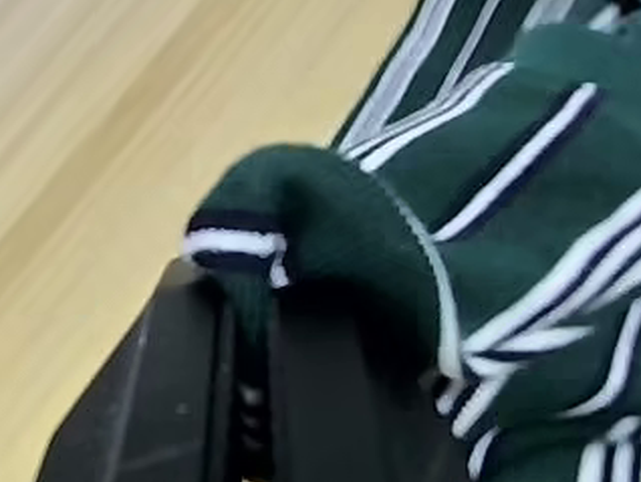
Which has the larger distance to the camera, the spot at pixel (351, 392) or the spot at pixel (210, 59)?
the spot at pixel (210, 59)
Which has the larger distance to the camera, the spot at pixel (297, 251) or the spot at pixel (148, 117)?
the spot at pixel (148, 117)
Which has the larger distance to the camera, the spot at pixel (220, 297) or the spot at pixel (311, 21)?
the spot at pixel (311, 21)
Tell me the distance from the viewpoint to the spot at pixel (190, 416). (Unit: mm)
60 mm
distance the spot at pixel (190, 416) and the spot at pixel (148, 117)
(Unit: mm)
236 mm
